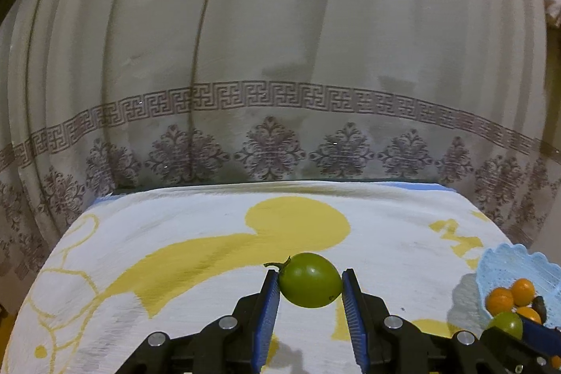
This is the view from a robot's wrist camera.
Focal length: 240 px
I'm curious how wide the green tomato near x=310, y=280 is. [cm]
3.1 centimeters

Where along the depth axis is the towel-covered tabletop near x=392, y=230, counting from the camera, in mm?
355 millimeters

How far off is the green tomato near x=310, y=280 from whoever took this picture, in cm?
11.1 centimeters

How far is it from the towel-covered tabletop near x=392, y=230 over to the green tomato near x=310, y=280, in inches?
10.8 inches

